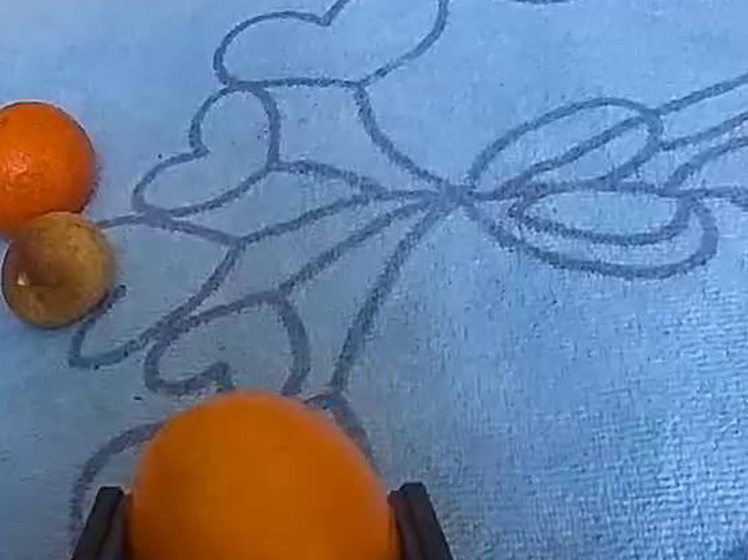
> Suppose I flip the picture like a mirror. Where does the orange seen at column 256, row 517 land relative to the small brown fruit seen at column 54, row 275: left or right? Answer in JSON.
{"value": "left"}
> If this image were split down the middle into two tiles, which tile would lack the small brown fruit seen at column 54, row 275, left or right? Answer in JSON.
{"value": "right"}
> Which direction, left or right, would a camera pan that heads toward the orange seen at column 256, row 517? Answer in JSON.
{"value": "left"}
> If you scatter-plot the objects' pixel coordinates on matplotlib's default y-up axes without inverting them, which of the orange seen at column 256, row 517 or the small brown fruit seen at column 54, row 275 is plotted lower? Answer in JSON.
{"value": "the small brown fruit"}
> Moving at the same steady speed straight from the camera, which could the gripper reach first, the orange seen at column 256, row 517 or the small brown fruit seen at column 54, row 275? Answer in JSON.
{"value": "the orange"}
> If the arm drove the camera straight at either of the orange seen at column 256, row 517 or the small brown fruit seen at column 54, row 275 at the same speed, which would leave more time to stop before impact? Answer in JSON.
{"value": "the small brown fruit"}
